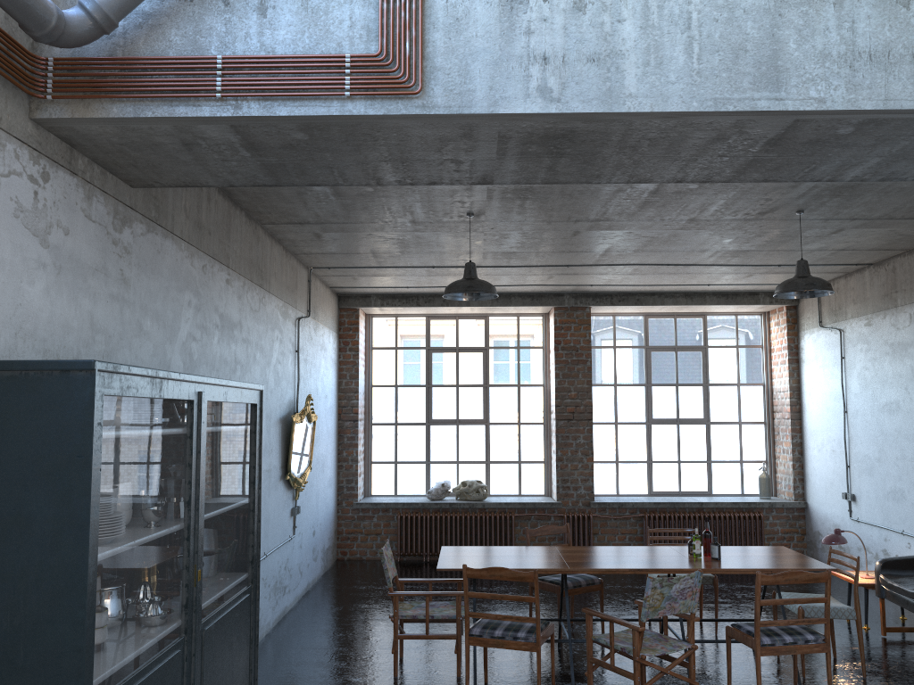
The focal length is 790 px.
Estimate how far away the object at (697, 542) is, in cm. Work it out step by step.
Endpoints: (697, 528), (697, 557)
Actual span ≈ 25.1 cm
Apparent span = 557 - 528 = 29 px
Distance from the camera = focal length · actual span / apparent span = 790 · 25.1 / 29 = 683.8 cm
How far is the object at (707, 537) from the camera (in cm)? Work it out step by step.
Endpoints: (707, 521), (707, 558)
Actual span ≈ 31.3 cm
Apparent span = 558 - 521 = 37 px
Distance from the camera = focal length · actual span / apparent span = 790 · 31.3 / 37 = 668.3 cm
